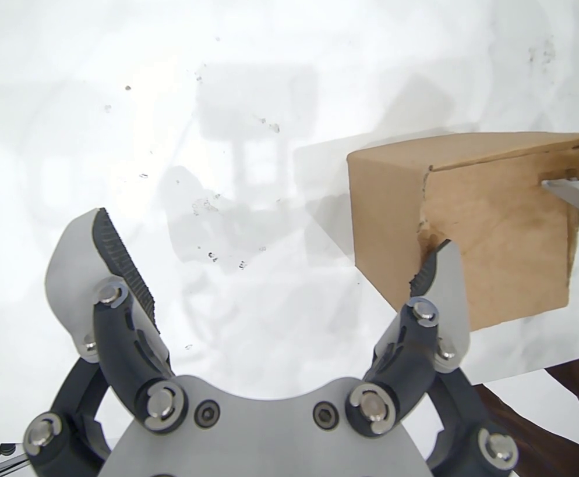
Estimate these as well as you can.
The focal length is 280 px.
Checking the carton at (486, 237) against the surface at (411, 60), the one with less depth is the carton at (486, 237).
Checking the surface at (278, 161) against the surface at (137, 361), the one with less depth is the surface at (137, 361).
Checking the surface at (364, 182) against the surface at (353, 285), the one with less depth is the surface at (364, 182).
